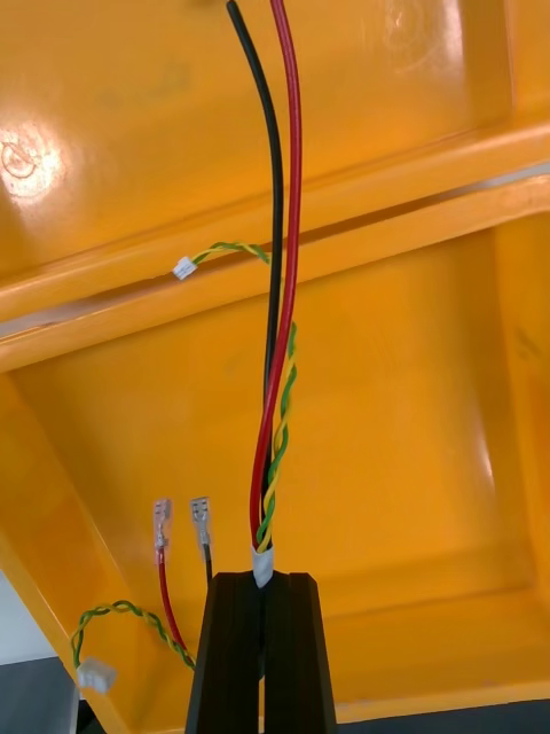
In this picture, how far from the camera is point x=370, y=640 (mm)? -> 333
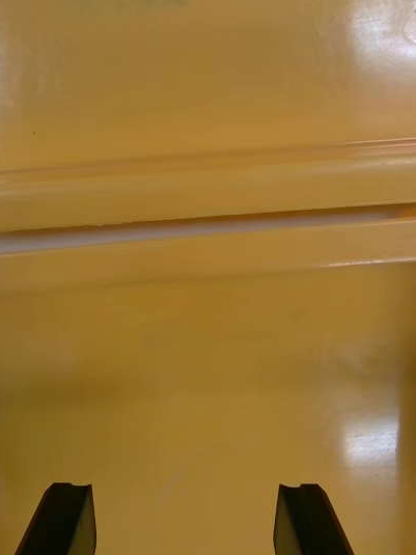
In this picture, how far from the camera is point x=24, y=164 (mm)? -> 187
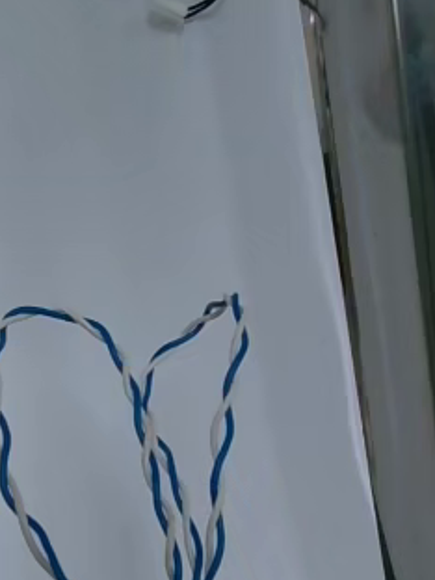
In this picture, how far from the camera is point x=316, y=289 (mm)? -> 194
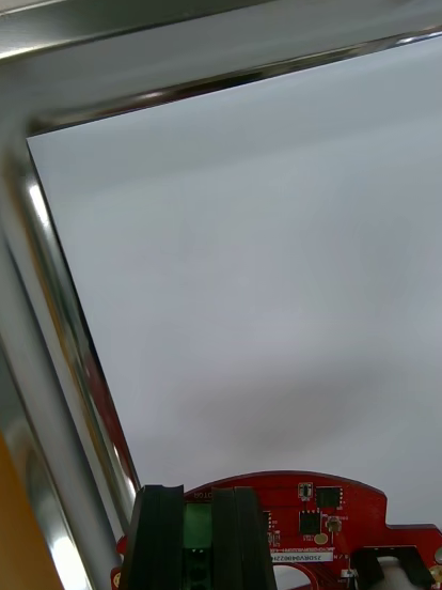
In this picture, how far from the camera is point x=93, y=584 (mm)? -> 146
